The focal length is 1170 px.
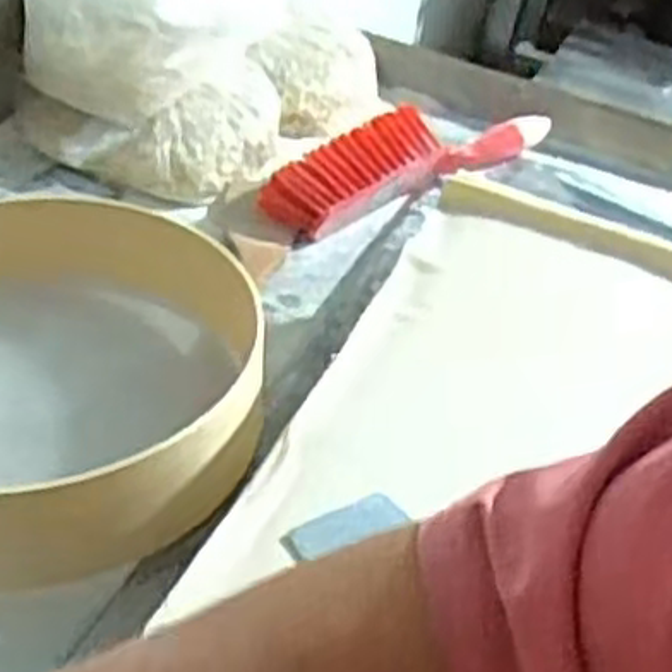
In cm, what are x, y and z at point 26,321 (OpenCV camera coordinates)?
(-21.4, -1.0, 81.7)

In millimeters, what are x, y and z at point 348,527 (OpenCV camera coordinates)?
(7, 97, 598)

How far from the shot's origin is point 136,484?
25.18 inches

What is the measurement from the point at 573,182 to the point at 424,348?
380mm

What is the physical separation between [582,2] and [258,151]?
1609 millimetres

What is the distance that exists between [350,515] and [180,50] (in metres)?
0.50

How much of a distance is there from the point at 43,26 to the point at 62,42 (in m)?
0.02

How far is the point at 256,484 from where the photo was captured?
0.61m

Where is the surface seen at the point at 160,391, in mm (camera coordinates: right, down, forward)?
(-117, 37, 788)

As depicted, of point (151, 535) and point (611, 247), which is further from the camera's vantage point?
point (611, 247)

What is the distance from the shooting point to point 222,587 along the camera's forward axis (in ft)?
1.87

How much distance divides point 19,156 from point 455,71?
43.3cm

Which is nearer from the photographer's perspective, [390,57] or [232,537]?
[232,537]

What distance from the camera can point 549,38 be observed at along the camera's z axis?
245.2cm

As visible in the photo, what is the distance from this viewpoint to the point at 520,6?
2.30 meters

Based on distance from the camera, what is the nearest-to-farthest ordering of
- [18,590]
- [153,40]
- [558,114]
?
[18,590] < [153,40] < [558,114]

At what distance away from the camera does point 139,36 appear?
93.2 centimetres

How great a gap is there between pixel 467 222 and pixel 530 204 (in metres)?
0.06

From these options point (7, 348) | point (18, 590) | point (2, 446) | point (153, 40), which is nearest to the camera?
point (18, 590)

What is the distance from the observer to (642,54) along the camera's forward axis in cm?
203.7

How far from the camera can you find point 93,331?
0.82 metres

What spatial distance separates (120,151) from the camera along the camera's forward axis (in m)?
0.96

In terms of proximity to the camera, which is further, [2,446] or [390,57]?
[390,57]
